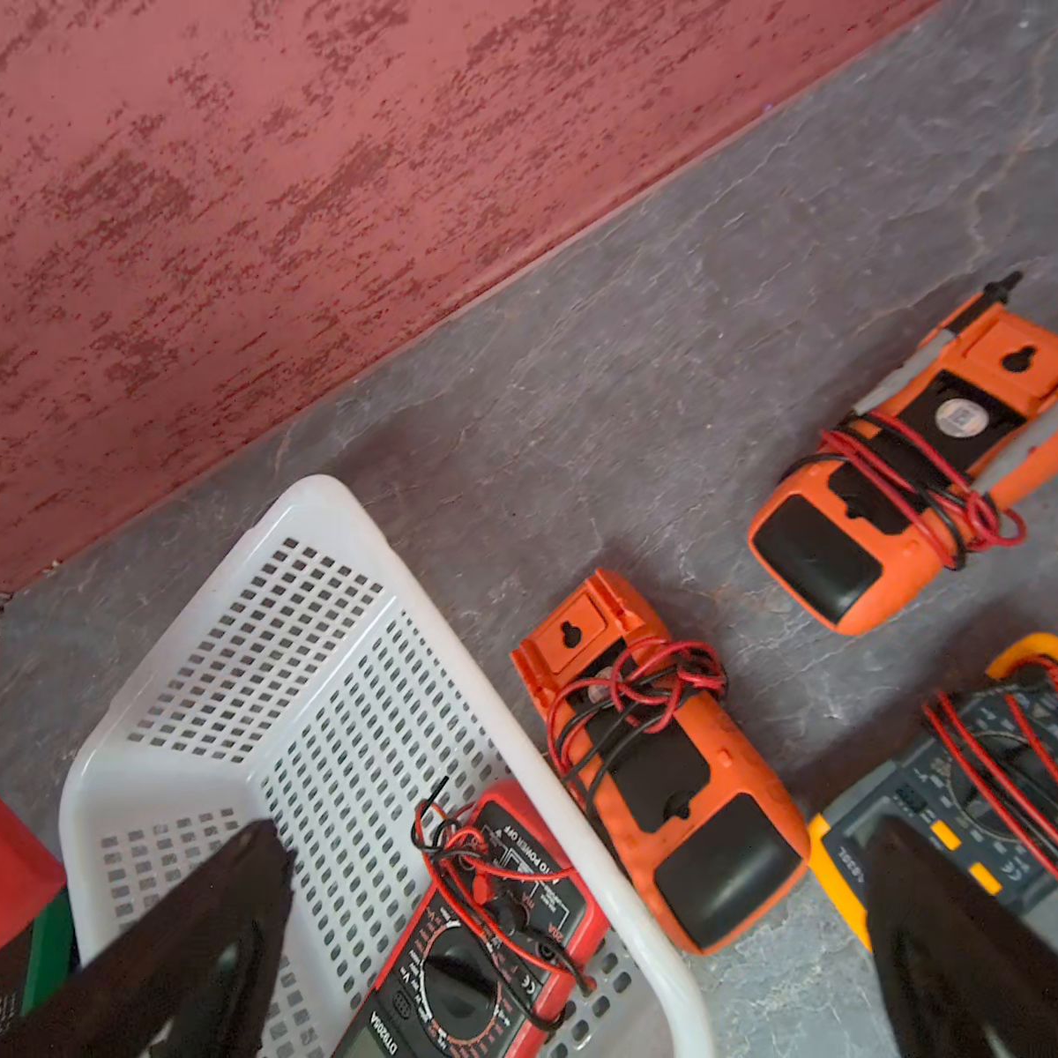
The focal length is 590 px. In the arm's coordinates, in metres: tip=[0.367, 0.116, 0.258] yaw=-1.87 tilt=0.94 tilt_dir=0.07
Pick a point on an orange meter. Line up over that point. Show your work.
Orange meter: at (656, 796)
Where the gripper would land: (763, 809)
Offset right in the picture: about -0.047 m
Offset up in the picture: about 0.003 m
Picture right, in the arm's axes = (cos(yaw), sin(yaw)) = (cos(-1.87), sin(-1.87)) = (-0.295, -0.956)
Picture up, in the arm's axes = (-sin(yaw), cos(yaw)) = (0.956, -0.295)
Move = offset right * picture right + offset up * picture up = -0.047 * (-0.295, -0.956) + 0.003 * (0.956, -0.295) = (0.017, 0.044) m
Goal = tip + move = (0.367, 0.116) + (0.017, 0.044) = (0.384, 0.160) m
Length of the move = sqrt(0.017^2 + 0.044^2) = 0.047 m
Already lined up (within 0.02 m)? 0.047 >= 0.02, so no
